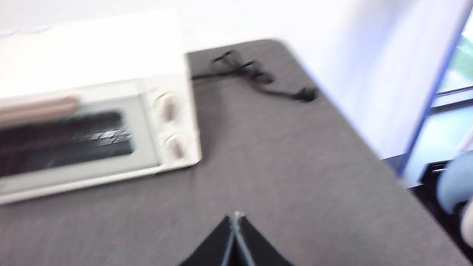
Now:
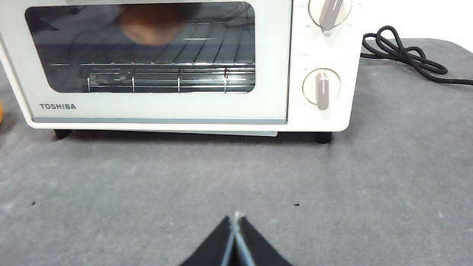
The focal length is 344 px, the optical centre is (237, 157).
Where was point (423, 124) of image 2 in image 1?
[252, 137]
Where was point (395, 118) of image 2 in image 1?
[235, 135]
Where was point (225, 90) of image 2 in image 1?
[115, 155]
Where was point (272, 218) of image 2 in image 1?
[161, 235]
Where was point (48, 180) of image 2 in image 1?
[3, 242]
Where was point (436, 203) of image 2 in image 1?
[251, 201]
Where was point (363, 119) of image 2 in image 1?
[215, 140]
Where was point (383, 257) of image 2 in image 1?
hidden
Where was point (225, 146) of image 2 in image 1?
[124, 184]
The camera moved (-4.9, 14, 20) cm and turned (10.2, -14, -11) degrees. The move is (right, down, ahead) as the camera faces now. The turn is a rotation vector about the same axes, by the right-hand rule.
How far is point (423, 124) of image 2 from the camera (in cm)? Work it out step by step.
In image 1: (252, 137)
Lens distortion: small
Corrected for the turn = (252, 137) rotated by (-10.2, 14, 11) degrees = (337, 211)
Disparity in y = 211 - 124 = 87 px
Pixels from centre = 211 - 157 = 54 px
Depth = (focal length * move down - pixels from centre * move ahead) / disparity = (344 * 14 - 54 * 20) / 87 = (4816 - 1080) / 87 = 3736 / 87 = 42.9 cm
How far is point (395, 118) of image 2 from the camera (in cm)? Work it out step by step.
In image 1: (235, 135)
Lens distortion: small
Corrected for the turn = (235, 135) rotated by (-10.2, 14, 11) degrees = (319, 205)
Disparity in y = 205 - 118 = 87 px
Pixels from centre = 205 - 157 = 48 px
Depth = (focal length * move down - pixels from centre * move ahead) / disparity = (344 * 14 - 48 * 20) / 87 = (4816 - 960) / 87 = 3856 / 87 = 44.3 cm
